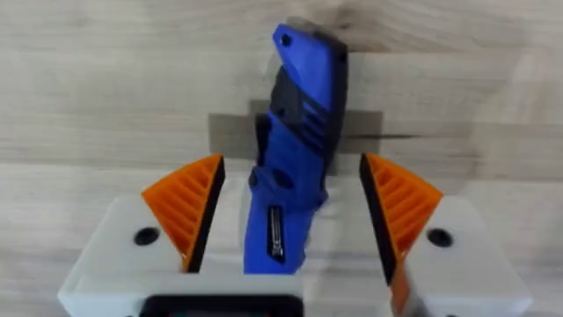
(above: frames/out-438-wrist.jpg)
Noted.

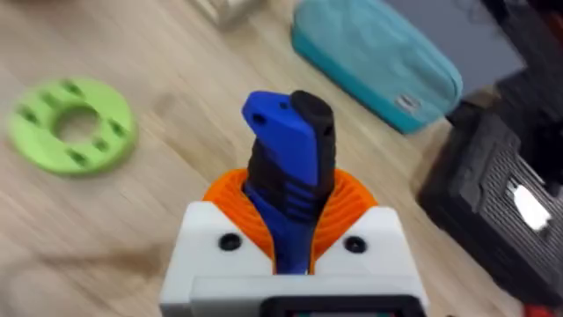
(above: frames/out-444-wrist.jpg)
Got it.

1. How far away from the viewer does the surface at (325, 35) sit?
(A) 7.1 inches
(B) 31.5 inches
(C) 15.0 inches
C
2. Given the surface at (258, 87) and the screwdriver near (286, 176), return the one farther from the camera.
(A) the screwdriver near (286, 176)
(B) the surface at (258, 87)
B
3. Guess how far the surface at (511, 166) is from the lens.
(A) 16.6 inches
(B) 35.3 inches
A
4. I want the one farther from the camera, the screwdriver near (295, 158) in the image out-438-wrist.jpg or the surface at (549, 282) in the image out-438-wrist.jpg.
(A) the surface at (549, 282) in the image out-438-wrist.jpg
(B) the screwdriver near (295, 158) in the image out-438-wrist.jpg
A
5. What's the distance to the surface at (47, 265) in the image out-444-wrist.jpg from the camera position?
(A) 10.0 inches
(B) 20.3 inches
A
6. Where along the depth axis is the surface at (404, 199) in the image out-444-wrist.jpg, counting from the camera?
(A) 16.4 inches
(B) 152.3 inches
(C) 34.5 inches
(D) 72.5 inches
A
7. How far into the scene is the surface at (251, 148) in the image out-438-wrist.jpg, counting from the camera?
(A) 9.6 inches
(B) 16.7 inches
A
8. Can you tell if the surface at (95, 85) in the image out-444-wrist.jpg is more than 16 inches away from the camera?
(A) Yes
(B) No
B
